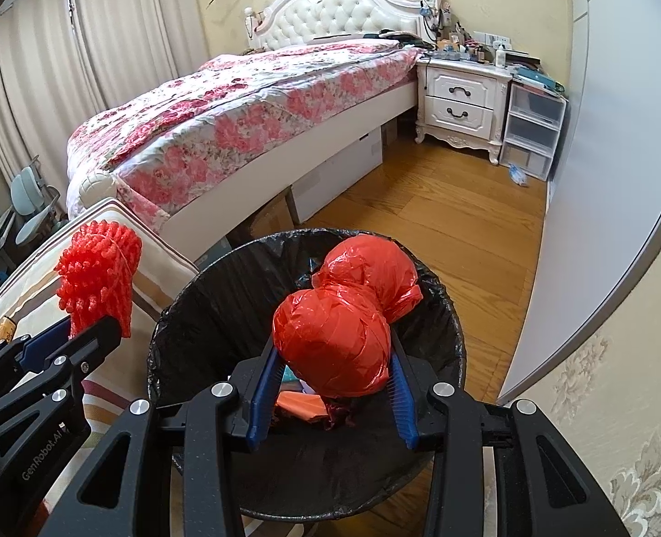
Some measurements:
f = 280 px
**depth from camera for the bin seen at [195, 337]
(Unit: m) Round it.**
Approximately 0.26 metres.

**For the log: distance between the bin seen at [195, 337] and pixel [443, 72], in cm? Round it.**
About 161 centimetres, straight-line.

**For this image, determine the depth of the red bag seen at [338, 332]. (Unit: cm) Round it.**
The red bag seen at [338, 332] sits about 9 centimetres away.

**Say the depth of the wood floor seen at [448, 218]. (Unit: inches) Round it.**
That's 43 inches.

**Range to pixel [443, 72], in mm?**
About 1153 millimetres from the camera.

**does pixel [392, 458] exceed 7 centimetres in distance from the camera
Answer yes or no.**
yes

